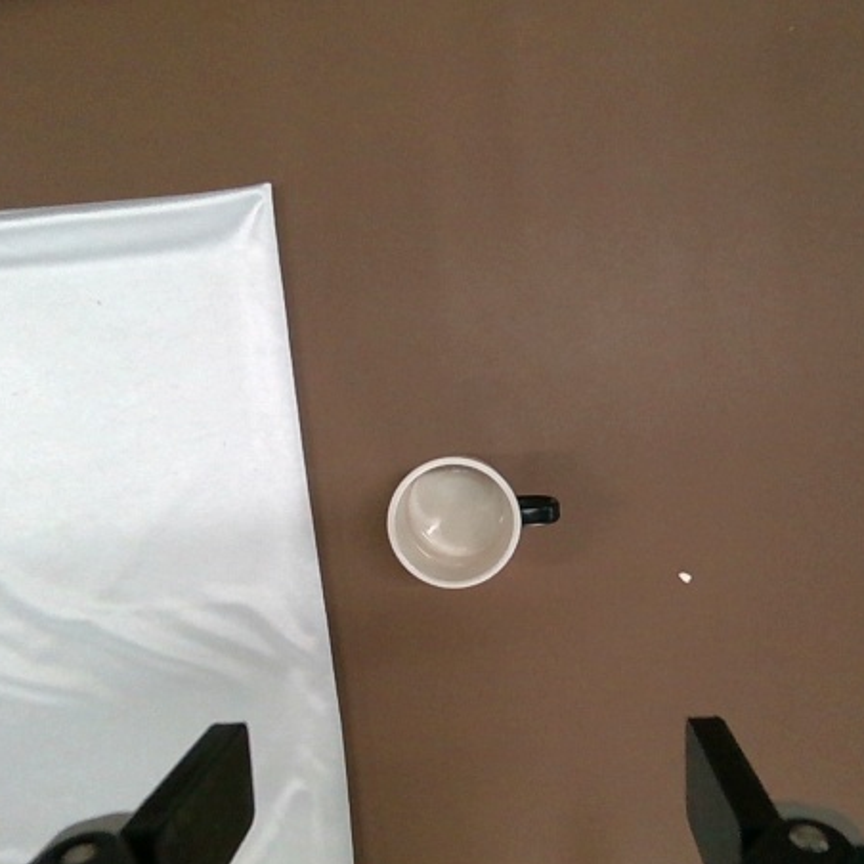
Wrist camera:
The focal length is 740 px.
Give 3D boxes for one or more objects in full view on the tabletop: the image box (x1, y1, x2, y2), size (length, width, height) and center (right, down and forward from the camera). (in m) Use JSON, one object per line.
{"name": "white mug", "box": [386, 457, 560, 589], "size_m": [0.122, 0.088, 0.072], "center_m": [0.032, 0.067, 0.575]}

